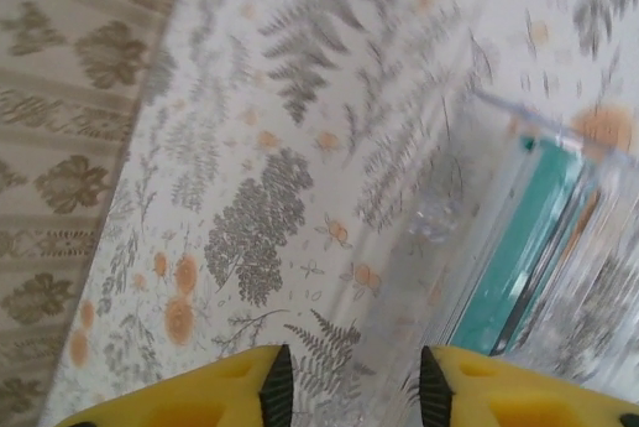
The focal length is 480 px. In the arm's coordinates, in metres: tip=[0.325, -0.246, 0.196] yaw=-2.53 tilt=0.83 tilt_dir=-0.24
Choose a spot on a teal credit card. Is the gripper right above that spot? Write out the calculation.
Teal credit card: at (535, 237)
Going straight down, the gripper lands at: (512, 316)
Error right in the picture: about 0.011 m
Error up in the picture: about 0.028 m
Picture right, in the arm's axes = (cos(yaw), sin(yaw)) = (cos(-2.53), sin(-2.53)) = (-0.819, -0.574)
Picture up, in the arm's axes = (-sin(yaw), cos(yaw)) = (0.574, -0.819)
Move = error right * picture right + error up * picture up = 0.011 * (-0.819, -0.574) + 0.028 * (0.574, -0.819) = (0.007, -0.029) m
Goal = tip + move = (0.325, -0.246) + (0.007, -0.029) = (0.332, -0.275) m
Length of the move = sqrt(0.007^2 + (-0.029)^2) = 0.030 m
Lined up (within 0.02 m)? 0.030 >= 0.02, so no
